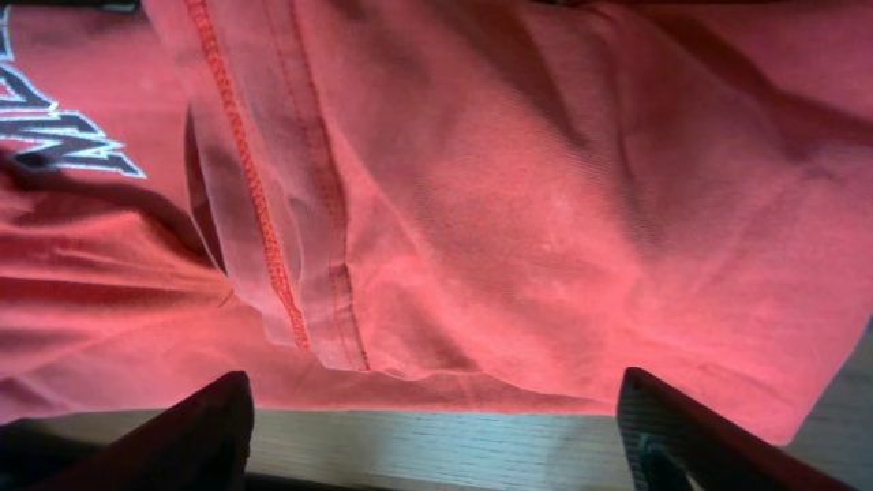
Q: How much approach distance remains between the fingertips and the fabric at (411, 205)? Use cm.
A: 6.0
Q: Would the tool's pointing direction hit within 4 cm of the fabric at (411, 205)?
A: Yes.
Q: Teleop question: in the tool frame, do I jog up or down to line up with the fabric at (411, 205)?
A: up
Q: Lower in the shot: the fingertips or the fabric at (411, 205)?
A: The fingertips.
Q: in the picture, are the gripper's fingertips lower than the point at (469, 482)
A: No.
